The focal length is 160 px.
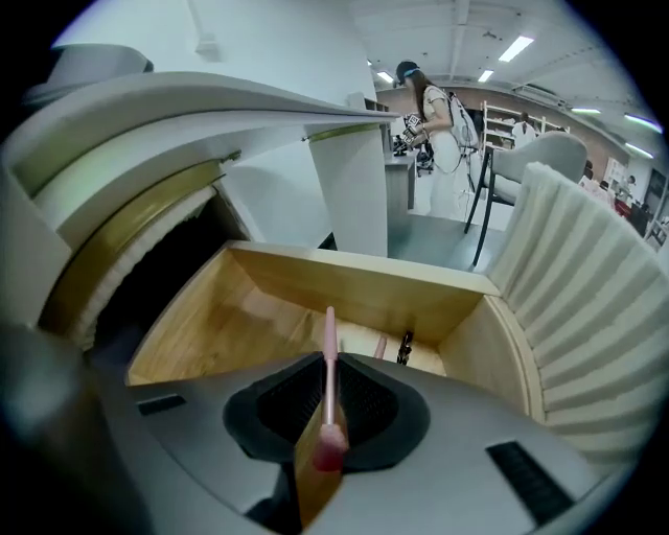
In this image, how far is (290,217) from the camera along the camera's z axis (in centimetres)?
78.0

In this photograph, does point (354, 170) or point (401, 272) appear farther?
point (354, 170)

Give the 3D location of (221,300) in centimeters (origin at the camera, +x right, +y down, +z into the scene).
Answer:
(-14.8, 3.4, 18.6)

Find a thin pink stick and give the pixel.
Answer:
(328,359)

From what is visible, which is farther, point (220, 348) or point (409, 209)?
point (409, 209)

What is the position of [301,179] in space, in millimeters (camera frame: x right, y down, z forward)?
(-155, -496, 741)

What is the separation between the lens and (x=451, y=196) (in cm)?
105.3

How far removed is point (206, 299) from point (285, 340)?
11.3cm

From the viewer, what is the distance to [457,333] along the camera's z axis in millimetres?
100

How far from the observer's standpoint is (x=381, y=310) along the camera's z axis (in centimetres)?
13.2

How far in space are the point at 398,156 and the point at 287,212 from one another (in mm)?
1295

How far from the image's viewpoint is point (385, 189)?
582 mm

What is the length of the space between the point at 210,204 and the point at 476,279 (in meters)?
0.270

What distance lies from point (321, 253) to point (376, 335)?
0.107m

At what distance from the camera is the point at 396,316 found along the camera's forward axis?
12.8 cm

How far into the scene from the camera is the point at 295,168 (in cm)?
68.4

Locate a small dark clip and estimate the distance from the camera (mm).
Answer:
(405,346), 130 mm

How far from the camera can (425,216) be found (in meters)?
1.212

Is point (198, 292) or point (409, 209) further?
point (409, 209)

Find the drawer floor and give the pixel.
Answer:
(251,312)
